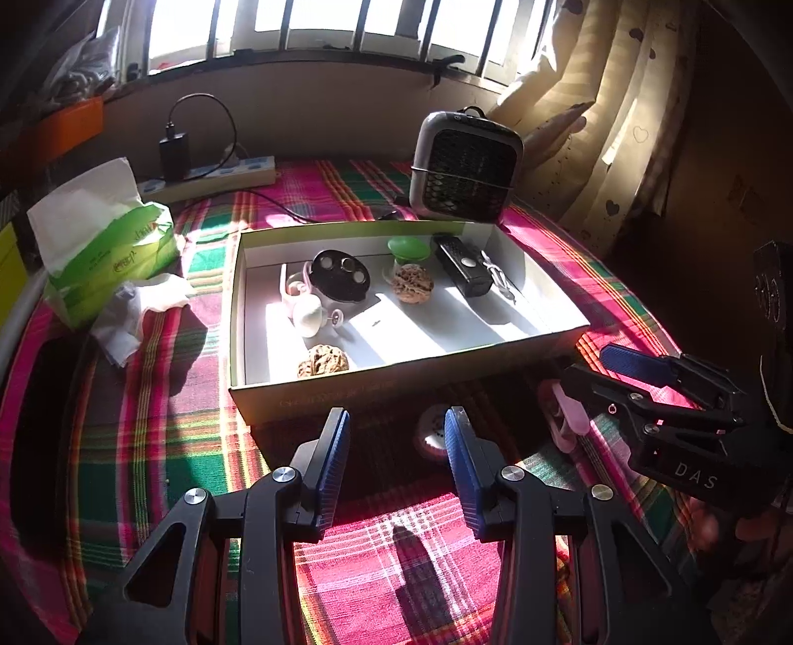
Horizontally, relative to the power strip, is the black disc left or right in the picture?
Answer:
right
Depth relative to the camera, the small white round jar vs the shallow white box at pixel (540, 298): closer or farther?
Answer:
closer
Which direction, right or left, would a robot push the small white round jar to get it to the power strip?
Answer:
left
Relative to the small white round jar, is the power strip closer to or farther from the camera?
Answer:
farther
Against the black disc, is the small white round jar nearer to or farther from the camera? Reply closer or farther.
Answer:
closer
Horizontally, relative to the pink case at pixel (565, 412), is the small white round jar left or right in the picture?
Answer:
left
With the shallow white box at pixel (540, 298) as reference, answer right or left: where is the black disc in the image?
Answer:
left
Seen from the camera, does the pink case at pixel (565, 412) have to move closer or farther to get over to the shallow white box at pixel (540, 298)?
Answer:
farther
